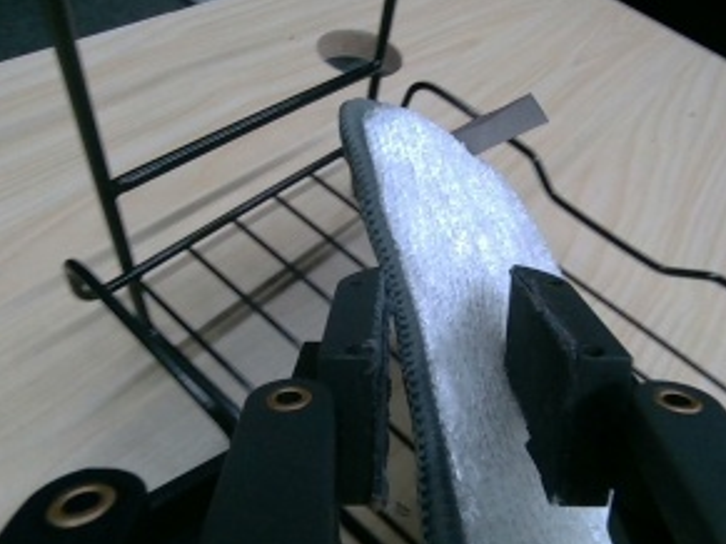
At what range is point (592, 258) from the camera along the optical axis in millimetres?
244

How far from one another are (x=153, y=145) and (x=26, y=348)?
0.338 feet

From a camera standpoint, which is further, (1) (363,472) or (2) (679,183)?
(2) (679,183)

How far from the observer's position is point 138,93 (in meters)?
0.261

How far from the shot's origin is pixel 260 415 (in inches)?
2.63

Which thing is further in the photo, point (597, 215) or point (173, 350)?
point (597, 215)

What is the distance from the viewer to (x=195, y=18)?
12.12 inches

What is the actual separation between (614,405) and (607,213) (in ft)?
0.717

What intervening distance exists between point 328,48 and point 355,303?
264 millimetres

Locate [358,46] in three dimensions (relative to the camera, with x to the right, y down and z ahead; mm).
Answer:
(-2, -134, 325)

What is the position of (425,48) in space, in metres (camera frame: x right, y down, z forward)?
(0.039, -0.137, 0.333)

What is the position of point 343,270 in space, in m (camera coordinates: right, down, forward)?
(-0.007, 0.000, 0.217)

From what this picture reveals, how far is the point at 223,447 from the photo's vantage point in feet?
0.546

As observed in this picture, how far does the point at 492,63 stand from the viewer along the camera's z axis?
1.101ft

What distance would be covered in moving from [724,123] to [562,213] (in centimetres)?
17.8

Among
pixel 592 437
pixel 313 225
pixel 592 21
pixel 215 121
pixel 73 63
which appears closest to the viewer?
pixel 592 437

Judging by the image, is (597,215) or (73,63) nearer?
(73,63)

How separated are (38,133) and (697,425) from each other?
257 millimetres

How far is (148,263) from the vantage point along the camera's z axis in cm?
16.1

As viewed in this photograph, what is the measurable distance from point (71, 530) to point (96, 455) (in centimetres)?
12.1

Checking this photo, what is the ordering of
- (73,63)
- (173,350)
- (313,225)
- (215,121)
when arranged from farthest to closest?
(215,121) → (313,225) → (173,350) → (73,63)

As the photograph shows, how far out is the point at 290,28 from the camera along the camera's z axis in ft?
1.044

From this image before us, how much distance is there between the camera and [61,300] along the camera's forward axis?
7.44 inches
